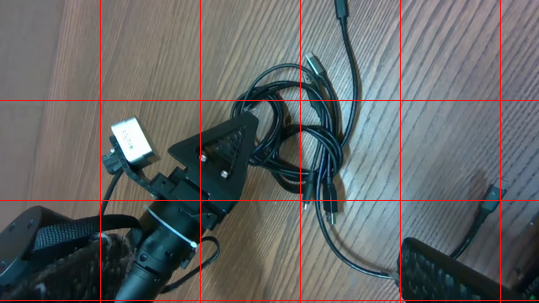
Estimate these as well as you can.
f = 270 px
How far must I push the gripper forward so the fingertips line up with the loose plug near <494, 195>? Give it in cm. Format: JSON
{"result_cm": 11.9}
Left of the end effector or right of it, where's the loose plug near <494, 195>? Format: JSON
{"result": "right"}
